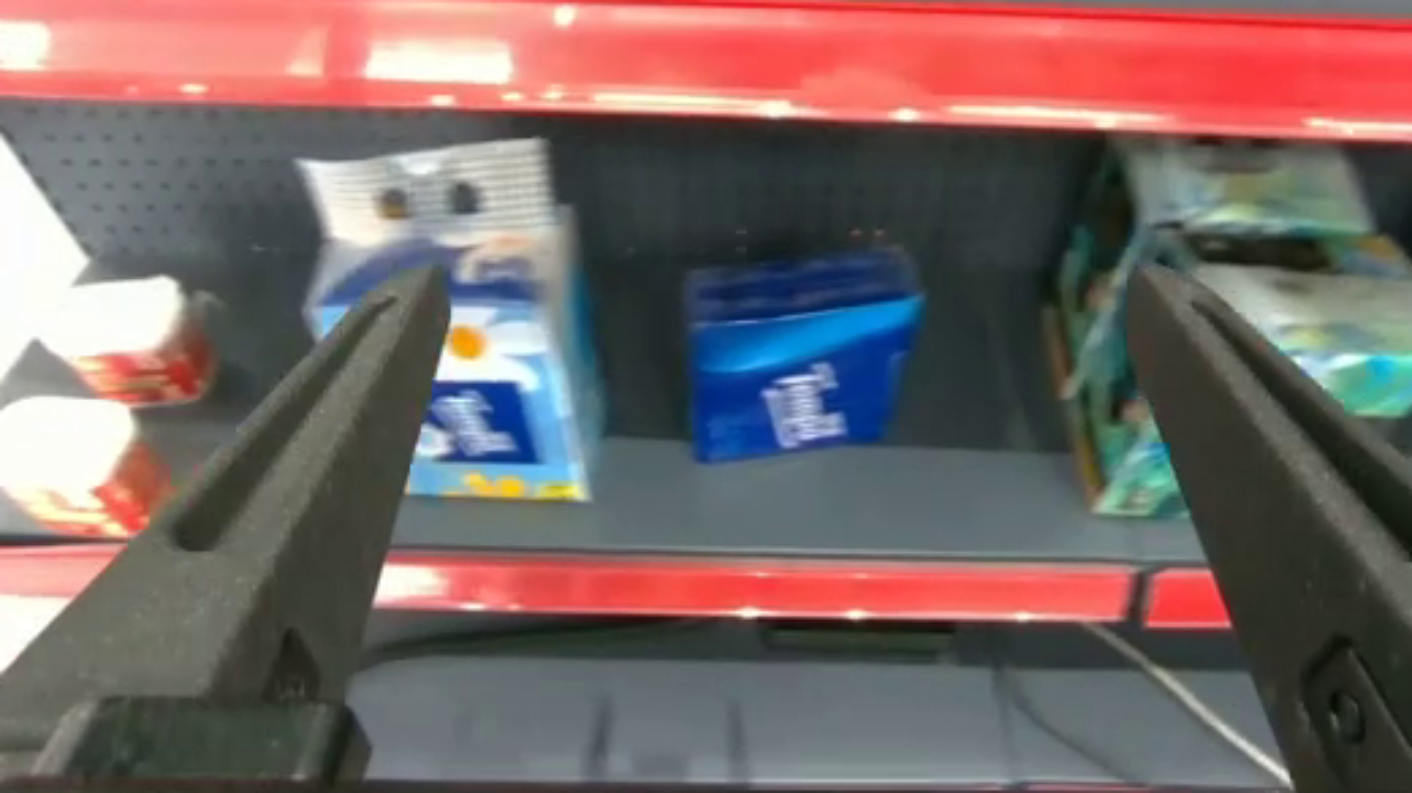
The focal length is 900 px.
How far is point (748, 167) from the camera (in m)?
0.76
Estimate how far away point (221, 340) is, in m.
0.78
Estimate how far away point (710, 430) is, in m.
0.66
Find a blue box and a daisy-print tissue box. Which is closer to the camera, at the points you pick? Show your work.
Blue box: pixel (802, 324), depth ≈ 59.1 cm
Daisy-print tissue box: pixel (452, 210), depth ≈ 53.7 cm
Comparison: 53.7 < 59.1
Closer to the camera: daisy-print tissue box
